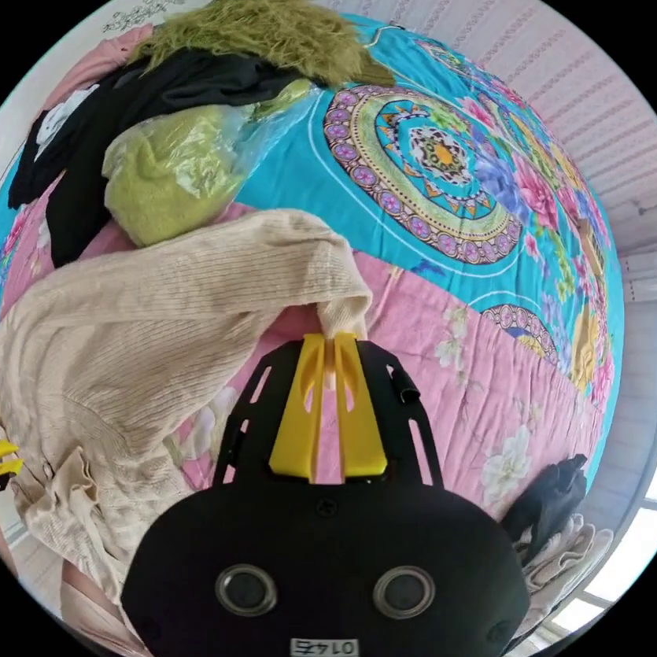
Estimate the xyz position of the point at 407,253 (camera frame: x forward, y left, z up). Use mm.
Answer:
(208, -80, 76)

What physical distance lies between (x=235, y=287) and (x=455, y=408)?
252 mm

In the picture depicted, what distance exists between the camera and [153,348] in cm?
15.2

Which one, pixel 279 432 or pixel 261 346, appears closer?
pixel 279 432

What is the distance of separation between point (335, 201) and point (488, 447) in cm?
34.9

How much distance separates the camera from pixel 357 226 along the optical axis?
0.200 meters

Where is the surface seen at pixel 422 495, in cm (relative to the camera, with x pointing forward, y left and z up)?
(4.4, -2.5, -4.3)

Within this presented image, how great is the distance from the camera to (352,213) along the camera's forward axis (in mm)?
200

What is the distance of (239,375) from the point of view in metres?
0.179

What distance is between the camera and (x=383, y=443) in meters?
0.063

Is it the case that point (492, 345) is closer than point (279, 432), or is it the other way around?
point (279, 432)

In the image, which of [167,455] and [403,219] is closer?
[167,455]

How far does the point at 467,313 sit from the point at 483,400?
0.357 ft

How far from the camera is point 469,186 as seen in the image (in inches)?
9.20

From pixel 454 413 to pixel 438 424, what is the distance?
0.079 ft

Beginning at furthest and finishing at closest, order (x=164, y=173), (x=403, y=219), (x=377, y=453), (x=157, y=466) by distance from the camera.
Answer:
(x=403, y=219)
(x=157, y=466)
(x=164, y=173)
(x=377, y=453)

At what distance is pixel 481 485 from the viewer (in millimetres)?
214

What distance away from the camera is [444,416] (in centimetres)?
21.0

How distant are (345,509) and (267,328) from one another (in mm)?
157

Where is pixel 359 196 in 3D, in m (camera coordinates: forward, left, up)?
(0.201, -0.033, 0.136)

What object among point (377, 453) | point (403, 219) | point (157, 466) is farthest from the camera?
point (403, 219)

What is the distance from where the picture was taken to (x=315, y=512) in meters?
0.042

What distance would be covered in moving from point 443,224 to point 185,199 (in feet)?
0.843
